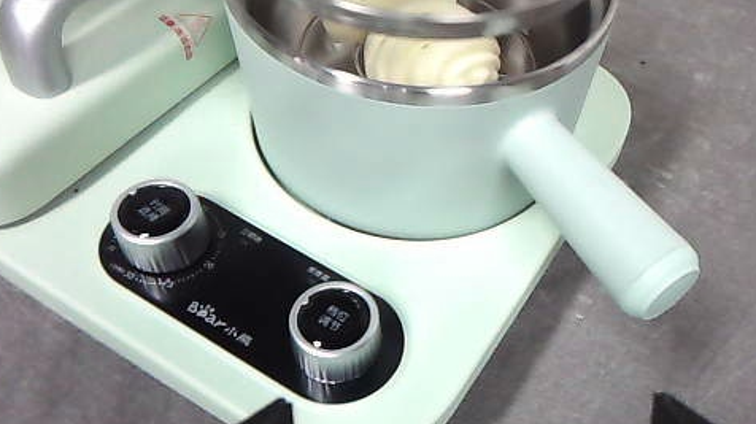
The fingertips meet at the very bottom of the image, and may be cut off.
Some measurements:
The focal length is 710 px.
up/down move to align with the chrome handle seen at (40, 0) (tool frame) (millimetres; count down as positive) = -61
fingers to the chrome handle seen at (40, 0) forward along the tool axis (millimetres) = 181
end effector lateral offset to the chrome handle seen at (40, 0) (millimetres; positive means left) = 162
